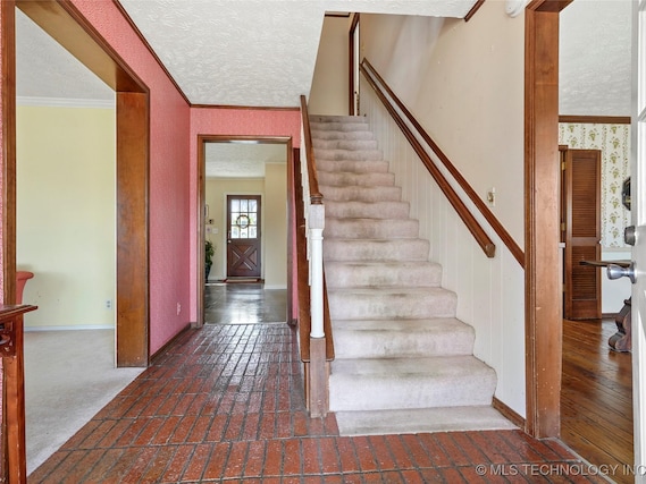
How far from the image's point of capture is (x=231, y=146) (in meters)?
6.05

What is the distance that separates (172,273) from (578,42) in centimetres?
413

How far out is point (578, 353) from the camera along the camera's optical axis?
314 centimetres

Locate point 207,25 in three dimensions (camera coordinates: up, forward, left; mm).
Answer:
(1555, 2577, 831)

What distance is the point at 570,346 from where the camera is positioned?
3.35m

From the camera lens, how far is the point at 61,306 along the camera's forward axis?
161 inches

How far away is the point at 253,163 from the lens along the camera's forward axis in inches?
293

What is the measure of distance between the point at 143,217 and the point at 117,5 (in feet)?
4.66

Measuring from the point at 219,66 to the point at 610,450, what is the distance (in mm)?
3740

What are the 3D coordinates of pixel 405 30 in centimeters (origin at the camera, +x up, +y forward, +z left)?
(226, 384, -88)

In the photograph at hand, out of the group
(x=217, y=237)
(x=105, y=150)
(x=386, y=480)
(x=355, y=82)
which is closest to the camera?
(x=386, y=480)

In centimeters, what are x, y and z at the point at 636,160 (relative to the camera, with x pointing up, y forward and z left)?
(22, 97, -84)

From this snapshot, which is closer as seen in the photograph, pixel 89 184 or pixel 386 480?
pixel 386 480

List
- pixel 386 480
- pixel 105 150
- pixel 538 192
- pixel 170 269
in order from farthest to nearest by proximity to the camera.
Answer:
1. pixel 105 150
2. pixel 170 269
3. pixel 538 192
4. pixel 386 480

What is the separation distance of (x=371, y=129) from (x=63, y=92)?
142 inches

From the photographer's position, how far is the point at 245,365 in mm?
2855

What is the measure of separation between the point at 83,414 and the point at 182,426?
633 mm

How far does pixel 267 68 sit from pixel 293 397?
2.77 meters

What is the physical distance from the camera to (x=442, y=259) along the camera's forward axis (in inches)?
112

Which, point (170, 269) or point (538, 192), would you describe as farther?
point (170, 269)

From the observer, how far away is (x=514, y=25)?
1957mm

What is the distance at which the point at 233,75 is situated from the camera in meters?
3.40

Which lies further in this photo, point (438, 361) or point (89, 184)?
point (89, 184)
